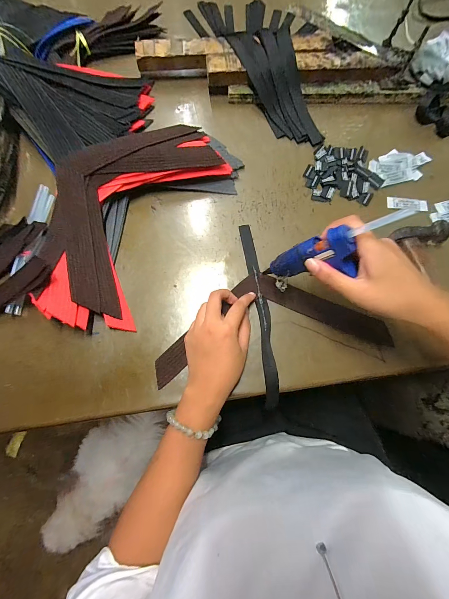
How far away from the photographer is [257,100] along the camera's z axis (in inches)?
17.80

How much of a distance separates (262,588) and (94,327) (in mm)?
309

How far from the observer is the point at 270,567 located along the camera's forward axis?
183 millimetres

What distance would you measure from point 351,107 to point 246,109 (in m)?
0.18

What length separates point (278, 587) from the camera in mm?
171

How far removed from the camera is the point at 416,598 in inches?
6.10

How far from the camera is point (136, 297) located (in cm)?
36.6

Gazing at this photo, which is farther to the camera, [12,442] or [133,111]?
[12,442]

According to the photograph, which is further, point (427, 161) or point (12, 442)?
point (12, 442)

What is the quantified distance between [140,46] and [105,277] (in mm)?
386

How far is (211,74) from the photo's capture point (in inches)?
17.19

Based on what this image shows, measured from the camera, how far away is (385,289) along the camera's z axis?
25.4cm

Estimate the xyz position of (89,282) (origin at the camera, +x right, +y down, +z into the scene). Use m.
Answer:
(-0.175, -0.022, 0.347)

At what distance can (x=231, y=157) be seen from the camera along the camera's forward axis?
1.345 feet

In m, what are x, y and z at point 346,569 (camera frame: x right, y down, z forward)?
(0.080, 0.178, 0.176)

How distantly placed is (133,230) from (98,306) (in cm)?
12.6

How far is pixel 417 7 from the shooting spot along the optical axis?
0.54 m

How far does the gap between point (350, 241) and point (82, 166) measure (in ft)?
1.15

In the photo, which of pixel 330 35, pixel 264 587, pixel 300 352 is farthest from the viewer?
pixel 330 35

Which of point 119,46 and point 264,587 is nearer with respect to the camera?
point 264,587

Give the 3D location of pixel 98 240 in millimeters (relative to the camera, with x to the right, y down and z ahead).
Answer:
(-169, -80, 361)

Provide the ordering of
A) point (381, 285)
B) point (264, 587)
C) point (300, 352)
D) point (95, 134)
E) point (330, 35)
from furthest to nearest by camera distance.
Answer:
point (330, 35)
point (95, 134)
point (300, 352)
point (381, 285)
point (264, 587)

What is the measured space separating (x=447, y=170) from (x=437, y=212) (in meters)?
0.09
